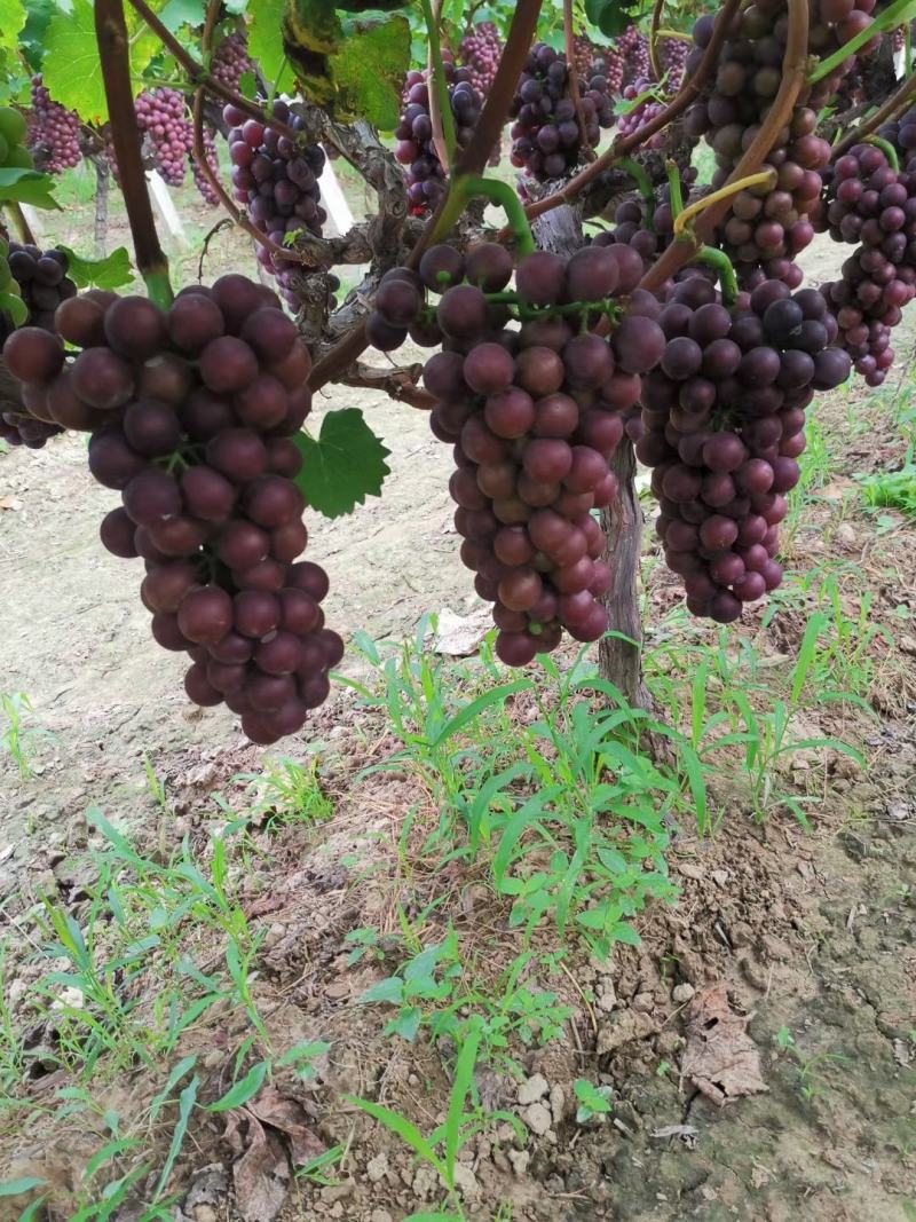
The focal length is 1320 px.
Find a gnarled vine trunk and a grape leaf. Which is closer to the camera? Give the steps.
Gnarled vine trunk: pixel (623, 582), depth ≈ 121.2 cm
Grape leaf: pixel (341, 463), depth ≈ 84.9 cm
Compare the depths: 84.9 < 121.2
Closer: grape leaf
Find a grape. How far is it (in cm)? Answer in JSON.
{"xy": [535, 434], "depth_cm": 62.9}
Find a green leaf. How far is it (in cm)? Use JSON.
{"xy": [458, 1101], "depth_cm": 91.1}
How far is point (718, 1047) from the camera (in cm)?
102.4
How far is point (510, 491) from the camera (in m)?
0.64
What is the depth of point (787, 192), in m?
0.75
